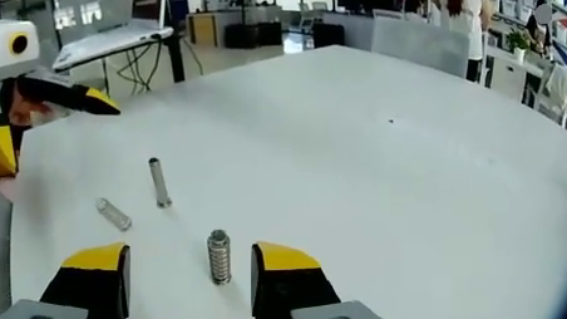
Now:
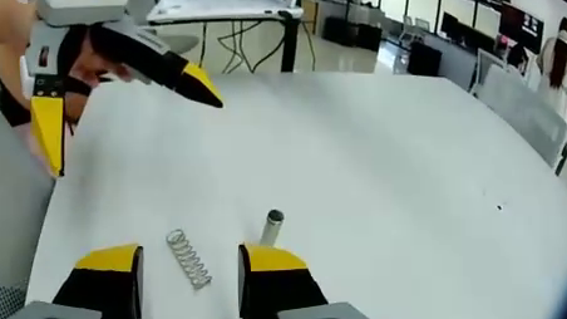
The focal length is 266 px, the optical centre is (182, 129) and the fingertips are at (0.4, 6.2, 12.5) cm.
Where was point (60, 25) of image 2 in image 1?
out of view
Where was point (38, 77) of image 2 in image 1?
out of view
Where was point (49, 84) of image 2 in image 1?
out of view
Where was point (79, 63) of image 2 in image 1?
[14, 109]
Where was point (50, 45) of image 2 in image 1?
out of view
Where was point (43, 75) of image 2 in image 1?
out of view
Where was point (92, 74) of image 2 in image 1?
[24, 117]
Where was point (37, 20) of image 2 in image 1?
out of view
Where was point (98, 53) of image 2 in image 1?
[26, 99]
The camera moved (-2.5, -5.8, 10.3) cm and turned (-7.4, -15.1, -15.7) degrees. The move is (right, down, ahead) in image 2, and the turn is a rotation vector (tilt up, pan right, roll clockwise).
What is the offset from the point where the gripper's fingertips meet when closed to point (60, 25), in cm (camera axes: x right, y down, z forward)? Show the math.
Match in image 1: out of view, so can't triangulate
Estimated depth ≈ 18.9 cm
Right of the camera ≈ -9.9 cm
Down from the camera ≈ -8.5 cm
From the fingertips = (right, down, depth) - fingertips = (-9.9, -8.5, 18.9) - (0.4, 6.2, 12.5) = (-10.3, -14.7, 6.4) cm
Between the fingers? no
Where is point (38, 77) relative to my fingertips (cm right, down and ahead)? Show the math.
Match in image 1: out of view, so can't triangulate
Estimated depth ≈ 15.4 cm
Right of the camera ≈ -9.4 cm
Down from the camera ≈ -3.4 cm
From the fingertips = (right, down, depth) - fingertips = (-9.4, -3.4, 15.4) - (0.4, 6.2, 12.5) = (-9.8, -9.6, 2.9) cm
Between the fingers? no
